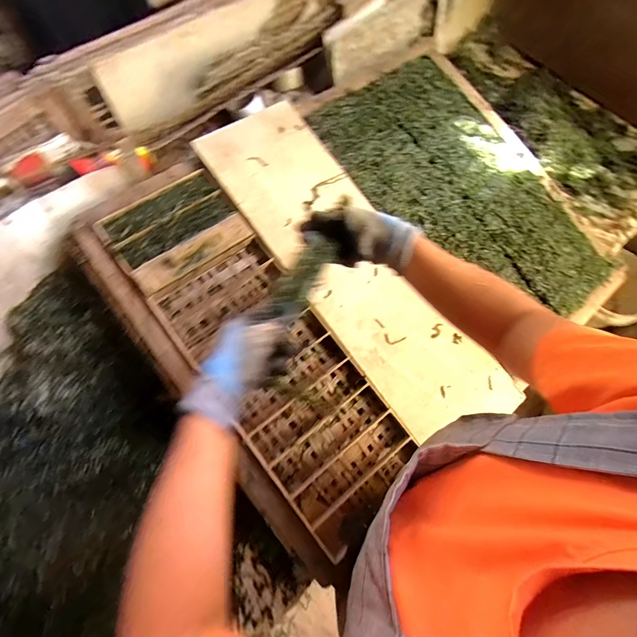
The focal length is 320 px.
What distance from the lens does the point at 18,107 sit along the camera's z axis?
560 millimetres

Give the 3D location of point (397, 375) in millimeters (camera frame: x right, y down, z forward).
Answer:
(148, 107, 596)

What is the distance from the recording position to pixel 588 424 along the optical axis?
213 millimetres

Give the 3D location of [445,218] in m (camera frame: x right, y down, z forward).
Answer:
(0.285, -0.225, 0.712)

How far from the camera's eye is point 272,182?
644 millimetres

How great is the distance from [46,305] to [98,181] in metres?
0.299

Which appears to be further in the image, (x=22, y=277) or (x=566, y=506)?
(x=22, y=277)

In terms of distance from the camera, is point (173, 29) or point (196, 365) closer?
point (196, 365)

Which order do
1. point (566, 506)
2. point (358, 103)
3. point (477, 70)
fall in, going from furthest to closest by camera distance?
point (477, 70), point (358, 103), point (566, 506)

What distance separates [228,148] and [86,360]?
20.27 inches

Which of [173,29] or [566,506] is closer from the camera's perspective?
[566,506]

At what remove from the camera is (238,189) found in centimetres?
62.4

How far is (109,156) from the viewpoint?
0.640 meters

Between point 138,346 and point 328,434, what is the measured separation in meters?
0.394

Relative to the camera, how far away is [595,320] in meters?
1.226

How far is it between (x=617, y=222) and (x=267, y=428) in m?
1.119

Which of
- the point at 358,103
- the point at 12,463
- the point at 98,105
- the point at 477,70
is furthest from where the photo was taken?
the point at 477,70

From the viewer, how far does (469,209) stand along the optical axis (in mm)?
731

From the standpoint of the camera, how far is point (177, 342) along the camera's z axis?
1.811 feet

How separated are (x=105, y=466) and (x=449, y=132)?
98.0 centimetres

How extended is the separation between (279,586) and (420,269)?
58.7cm

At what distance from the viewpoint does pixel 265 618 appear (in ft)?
1.747

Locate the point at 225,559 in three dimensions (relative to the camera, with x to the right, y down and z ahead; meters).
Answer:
(-0.077, 0.199, 0.261)
